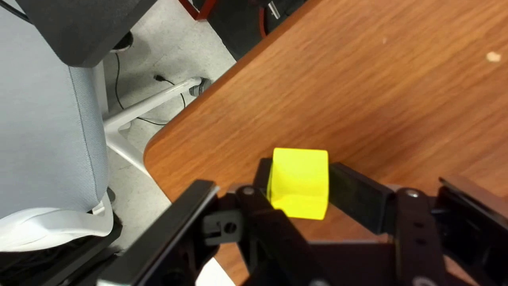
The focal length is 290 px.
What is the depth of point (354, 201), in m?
0.128
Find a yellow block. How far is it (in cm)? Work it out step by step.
Pixel: (299, 184)
Opposite edges: (267, 181), (329, 185)
Size in pixels = sqrt((329 - 267)^2 + (185 - 181)^2) = 62 px
True size: about 3.1 cm
Distance = focal length * true size / size in pixels = 290 * 3.1 / 62 = 14.5 cm
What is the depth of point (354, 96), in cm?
15.1
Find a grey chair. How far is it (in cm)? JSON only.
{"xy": [48, 130], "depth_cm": 56.4}
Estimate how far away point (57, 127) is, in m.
0.557
